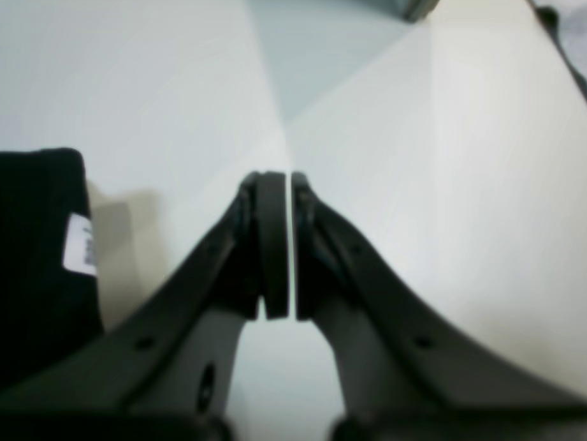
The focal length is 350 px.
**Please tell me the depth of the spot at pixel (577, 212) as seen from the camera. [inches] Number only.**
10.5

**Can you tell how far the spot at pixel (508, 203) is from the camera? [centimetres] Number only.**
25.9

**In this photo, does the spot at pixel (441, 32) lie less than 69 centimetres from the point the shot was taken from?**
yes

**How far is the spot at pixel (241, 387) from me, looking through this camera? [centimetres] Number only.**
19.3

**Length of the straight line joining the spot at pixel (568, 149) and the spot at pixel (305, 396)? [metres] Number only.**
0.280

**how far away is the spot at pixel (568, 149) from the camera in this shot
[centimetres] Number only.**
28.5

